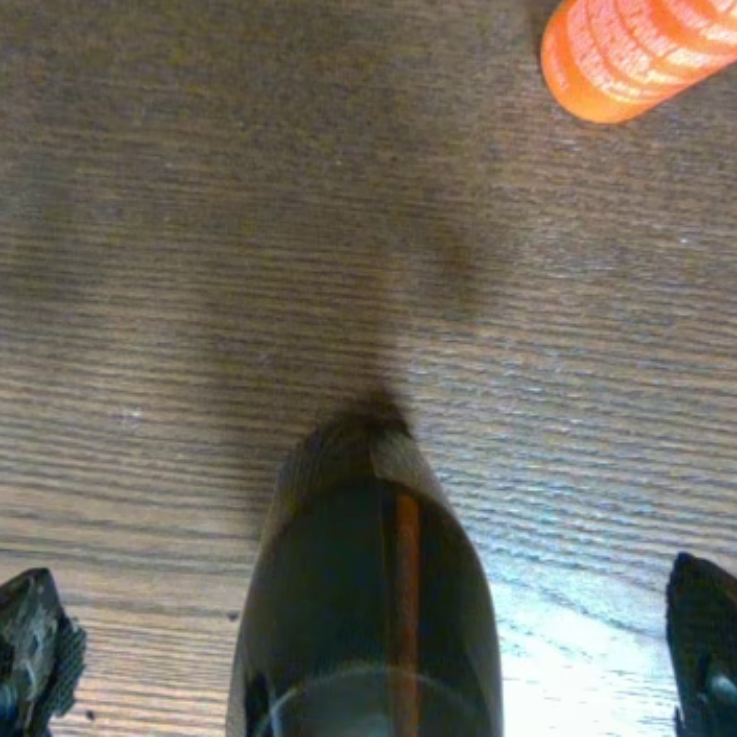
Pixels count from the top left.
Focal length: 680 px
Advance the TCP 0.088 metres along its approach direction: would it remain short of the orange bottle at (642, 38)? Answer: no
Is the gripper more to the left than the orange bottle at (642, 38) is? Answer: yes
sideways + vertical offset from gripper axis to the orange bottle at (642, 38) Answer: right by 0.046 metres, up by 0.073 metres
